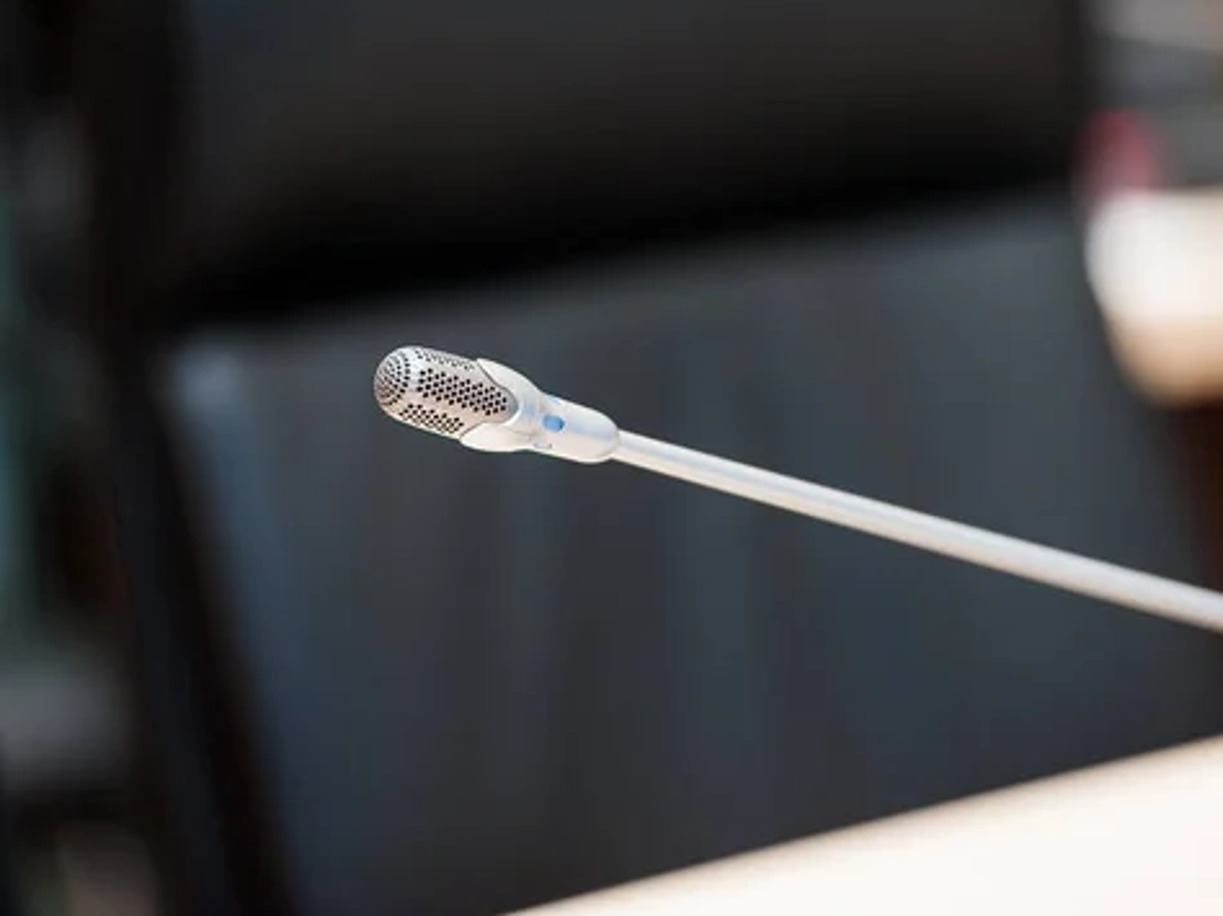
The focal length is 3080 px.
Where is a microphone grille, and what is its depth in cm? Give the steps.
Position in the image: (439, 390)
Edges: (377, 378), (514, 408)
Size in pixels = √((514 − 377)² + (408 − 378)²) = 140 px
Actual size ≈ 2.4 cm
Distance = focal length × actual size / size in pixels = 3080 × 2.4 / 140 = 52.8 cm
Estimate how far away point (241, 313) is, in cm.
73.6
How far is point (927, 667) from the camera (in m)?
0.787
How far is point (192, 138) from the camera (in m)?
0.704
